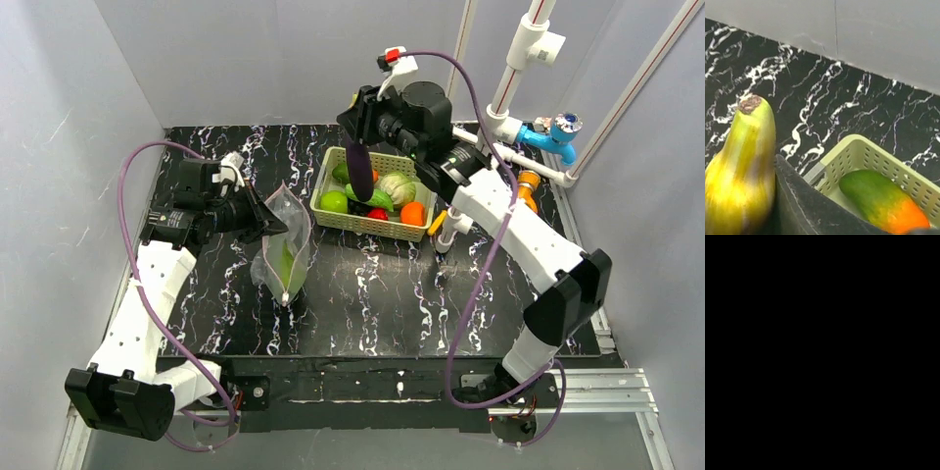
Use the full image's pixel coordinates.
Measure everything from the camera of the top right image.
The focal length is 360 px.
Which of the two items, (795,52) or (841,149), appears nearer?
(841,149)

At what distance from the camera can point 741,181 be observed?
10.4 centimetres

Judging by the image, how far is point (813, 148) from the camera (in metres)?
0.59

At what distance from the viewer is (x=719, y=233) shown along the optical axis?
0.337 feet

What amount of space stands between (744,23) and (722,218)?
0.70 metres

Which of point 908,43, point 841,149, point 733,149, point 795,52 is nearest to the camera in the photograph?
point 733,149

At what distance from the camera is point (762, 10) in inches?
27.12

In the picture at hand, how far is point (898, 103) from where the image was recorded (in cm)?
63.1

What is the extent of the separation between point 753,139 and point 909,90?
0.57 metres

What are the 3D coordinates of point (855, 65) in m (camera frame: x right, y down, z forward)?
(0.054, -0.093, 0.682)

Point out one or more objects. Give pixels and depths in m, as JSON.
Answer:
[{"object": "mango", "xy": [881, 199], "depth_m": 0.483}]

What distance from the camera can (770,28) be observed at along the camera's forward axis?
28.27 inches

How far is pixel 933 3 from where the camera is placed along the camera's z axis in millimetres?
514

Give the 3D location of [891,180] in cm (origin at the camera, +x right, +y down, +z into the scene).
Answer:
(8.7, 8.3, 51.2)

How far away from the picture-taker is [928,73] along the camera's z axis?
0.61 m

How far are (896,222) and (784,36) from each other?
1.348 feet

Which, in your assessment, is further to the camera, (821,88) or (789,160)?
(821,88)

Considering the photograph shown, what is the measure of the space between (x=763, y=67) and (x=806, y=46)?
9.3cm
